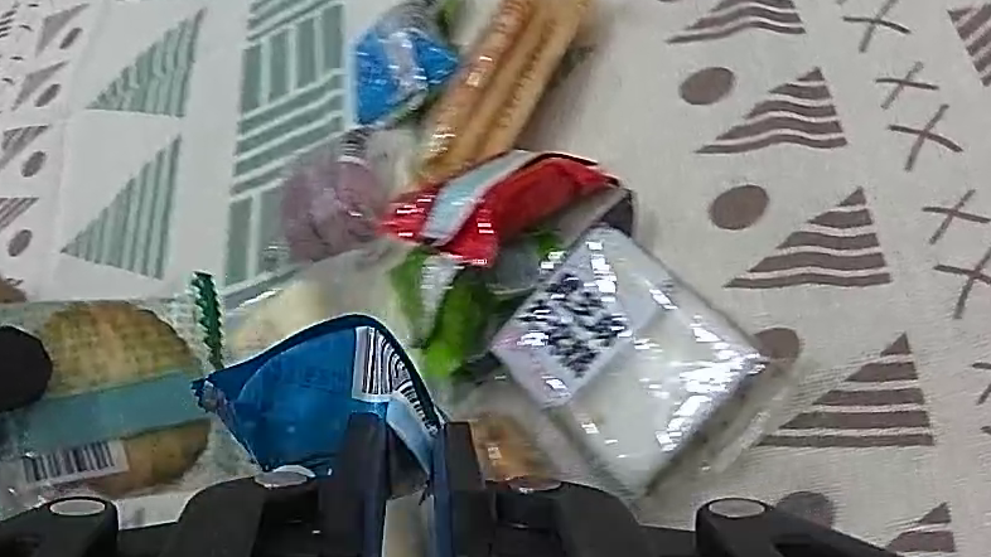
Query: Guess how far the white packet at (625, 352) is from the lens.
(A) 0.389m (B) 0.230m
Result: B
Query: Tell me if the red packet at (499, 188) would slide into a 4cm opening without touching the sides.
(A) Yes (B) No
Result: A
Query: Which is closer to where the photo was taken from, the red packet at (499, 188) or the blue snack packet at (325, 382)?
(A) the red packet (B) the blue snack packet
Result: B
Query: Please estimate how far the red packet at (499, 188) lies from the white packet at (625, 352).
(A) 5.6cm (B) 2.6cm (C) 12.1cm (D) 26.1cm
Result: A
